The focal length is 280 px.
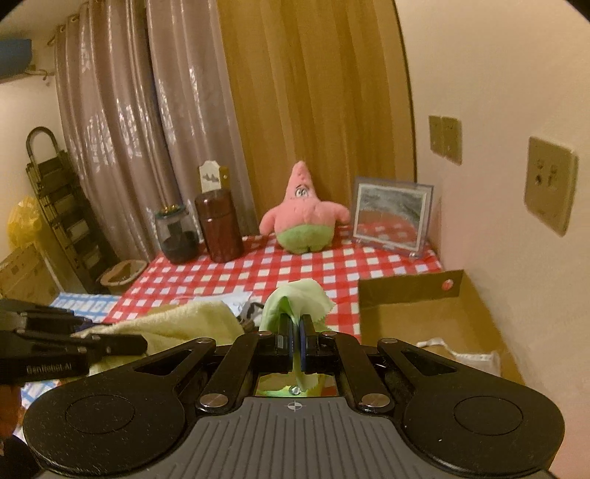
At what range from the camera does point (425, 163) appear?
0.647 meters

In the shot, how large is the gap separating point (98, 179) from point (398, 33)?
2.224 metres

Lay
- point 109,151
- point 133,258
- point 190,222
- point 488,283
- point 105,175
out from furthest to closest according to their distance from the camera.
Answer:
point 133,258 > point 105,175 > point 109,151 > point 190,222 > point 488,283

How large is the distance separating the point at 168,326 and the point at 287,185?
650 mm

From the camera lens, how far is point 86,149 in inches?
63.56

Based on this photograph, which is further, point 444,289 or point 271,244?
point 271,244

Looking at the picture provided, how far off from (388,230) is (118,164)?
193.5 centimetres

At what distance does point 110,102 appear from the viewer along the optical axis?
1424 mm

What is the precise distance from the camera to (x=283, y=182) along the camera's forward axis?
80.1 cm

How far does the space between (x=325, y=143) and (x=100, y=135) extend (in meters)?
1.840

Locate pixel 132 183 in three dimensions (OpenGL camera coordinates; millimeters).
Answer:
(-1218, 543, -1765)

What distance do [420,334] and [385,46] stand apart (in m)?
0.721

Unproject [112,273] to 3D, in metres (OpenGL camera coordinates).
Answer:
(-1.513, -0.148, -1.924)

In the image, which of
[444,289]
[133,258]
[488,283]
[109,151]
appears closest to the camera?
[488,283]

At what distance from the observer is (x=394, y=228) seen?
25.59 inches

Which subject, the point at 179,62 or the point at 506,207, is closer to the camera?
the point at 506,207

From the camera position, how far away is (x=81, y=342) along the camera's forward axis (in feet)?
0.436

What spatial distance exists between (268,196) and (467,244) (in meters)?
0.580

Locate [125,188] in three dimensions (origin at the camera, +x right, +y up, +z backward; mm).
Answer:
(-1274, 501, -1747)

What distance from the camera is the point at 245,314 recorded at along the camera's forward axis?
0.512 metres

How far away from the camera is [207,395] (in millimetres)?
61

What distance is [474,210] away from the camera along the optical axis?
41.0cm
